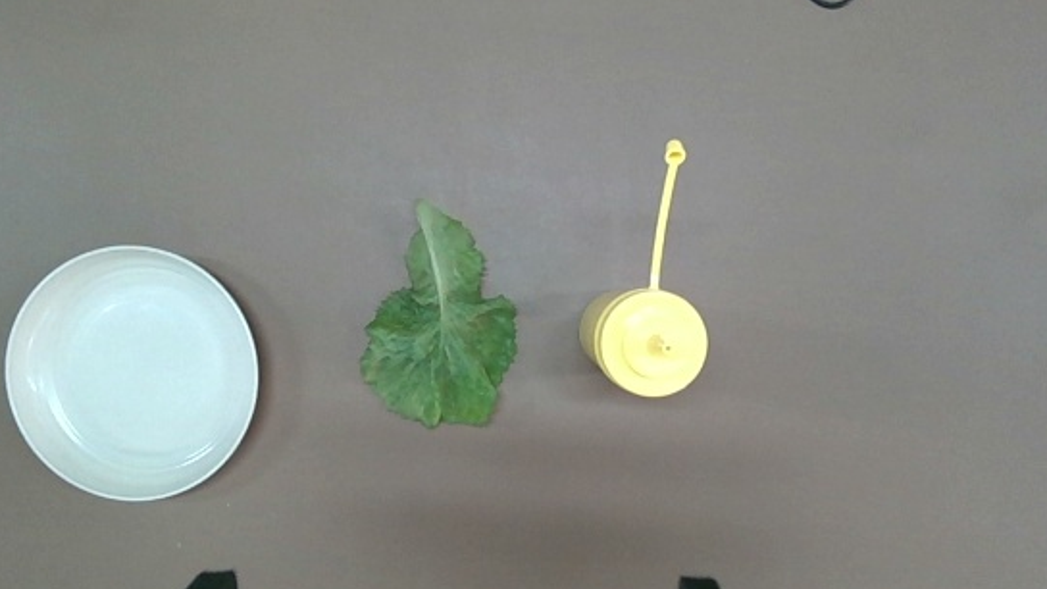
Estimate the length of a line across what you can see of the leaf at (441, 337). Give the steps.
Real span ≈ 14.1 cm
Opposite edges: (409, 416), (478, 251)
Span in pixels = √((478 - 409)² + (416 - 251)²) = 179 px
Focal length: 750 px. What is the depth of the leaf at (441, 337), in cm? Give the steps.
Distance = focal length × real span / span in pixels = 750 × 14.1 / 179 = 59.1 cm
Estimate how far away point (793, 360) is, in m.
0.59
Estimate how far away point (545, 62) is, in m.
0.58
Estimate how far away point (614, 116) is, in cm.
58.6
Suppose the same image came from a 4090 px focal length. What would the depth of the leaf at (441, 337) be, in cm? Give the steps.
Distance = focal length × real span / span in pixels = 4090 × 14.1 / 179 = 322.2 cm
